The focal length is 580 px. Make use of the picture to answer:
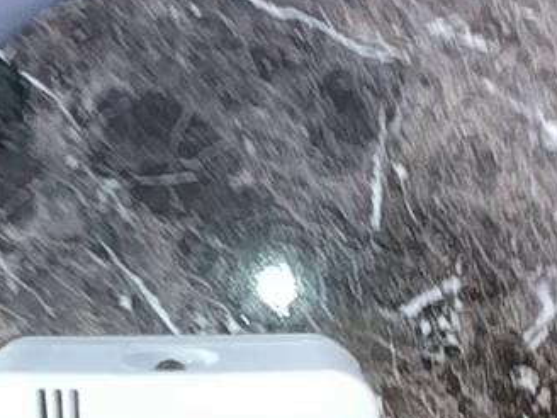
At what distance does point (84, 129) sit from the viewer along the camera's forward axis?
419 millimetres

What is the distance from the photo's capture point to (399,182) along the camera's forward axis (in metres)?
0.353

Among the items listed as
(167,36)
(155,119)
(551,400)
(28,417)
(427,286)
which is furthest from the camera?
(167,36)

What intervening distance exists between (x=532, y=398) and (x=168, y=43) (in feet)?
1.172

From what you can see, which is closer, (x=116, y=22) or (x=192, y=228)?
(x=192, y=228)

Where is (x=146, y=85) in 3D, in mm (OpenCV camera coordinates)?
(-97, -94, 427)

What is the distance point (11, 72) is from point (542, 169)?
0.318 meters

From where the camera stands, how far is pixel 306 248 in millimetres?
343

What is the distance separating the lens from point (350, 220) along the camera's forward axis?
1.141ft

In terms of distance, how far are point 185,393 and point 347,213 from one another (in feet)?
0.949

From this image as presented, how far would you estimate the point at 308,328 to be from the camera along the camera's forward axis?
0.320m

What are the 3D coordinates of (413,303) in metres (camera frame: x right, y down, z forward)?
(0.076, 0.051, 0.317)

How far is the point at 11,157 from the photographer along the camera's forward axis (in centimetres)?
42.1

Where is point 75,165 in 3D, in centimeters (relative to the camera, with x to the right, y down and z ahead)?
(-14.6, -3.3, 40.4)

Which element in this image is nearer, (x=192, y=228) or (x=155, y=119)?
(x=192, y=228)

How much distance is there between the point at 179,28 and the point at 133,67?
0.050 metres

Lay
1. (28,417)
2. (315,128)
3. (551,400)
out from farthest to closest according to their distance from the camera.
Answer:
1. (315,128)
2. (551,400)
3. (28,417)

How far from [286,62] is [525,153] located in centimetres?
17.7

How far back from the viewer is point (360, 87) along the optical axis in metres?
0.392

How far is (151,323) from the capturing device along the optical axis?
0.337 m

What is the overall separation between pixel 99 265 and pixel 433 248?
0.208m

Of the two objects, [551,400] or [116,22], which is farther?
[116,22]

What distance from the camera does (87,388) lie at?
2.50 inches
